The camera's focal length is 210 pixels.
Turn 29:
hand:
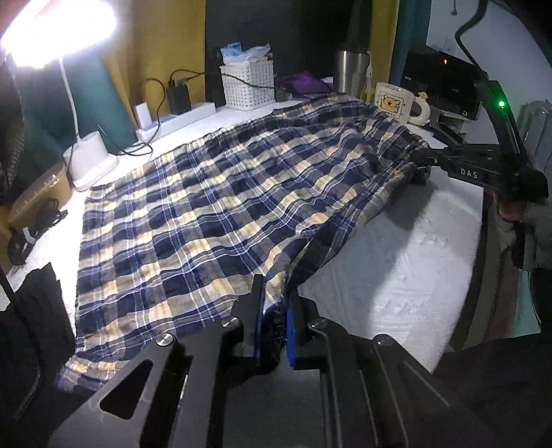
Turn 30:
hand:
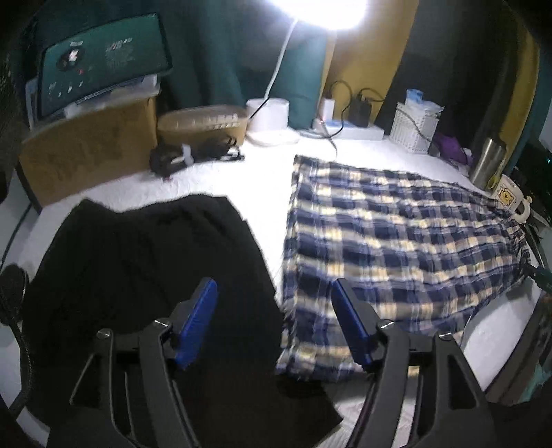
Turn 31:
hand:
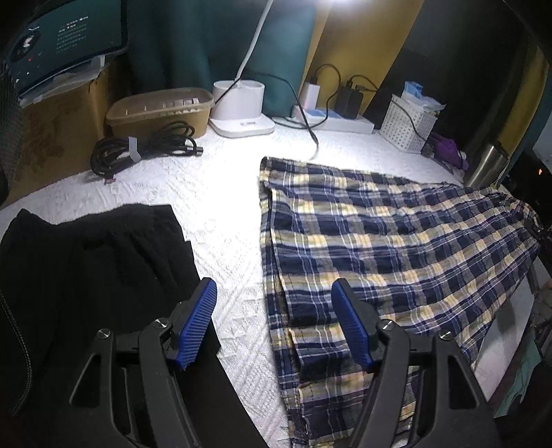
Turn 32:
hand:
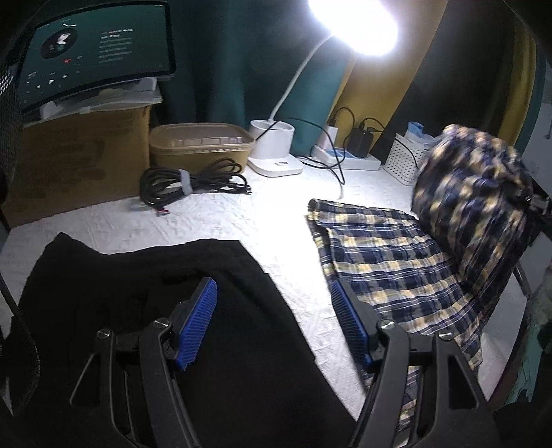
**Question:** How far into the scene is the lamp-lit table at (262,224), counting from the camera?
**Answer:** about 25.9 cm

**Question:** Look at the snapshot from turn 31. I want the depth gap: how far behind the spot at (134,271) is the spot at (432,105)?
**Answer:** about 18.5 cm

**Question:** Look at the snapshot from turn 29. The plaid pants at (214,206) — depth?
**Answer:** about 20.3 cm

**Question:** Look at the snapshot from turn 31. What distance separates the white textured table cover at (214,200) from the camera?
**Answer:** about 21.0 cm

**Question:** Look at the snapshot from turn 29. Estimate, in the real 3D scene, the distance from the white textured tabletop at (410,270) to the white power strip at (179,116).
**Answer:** about 49.1 cm

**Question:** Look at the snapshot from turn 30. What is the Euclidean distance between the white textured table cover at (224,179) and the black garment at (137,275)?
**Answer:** about 18.1 cm

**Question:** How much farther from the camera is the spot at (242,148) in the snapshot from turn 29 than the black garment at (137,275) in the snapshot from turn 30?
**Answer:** 10.2 cm

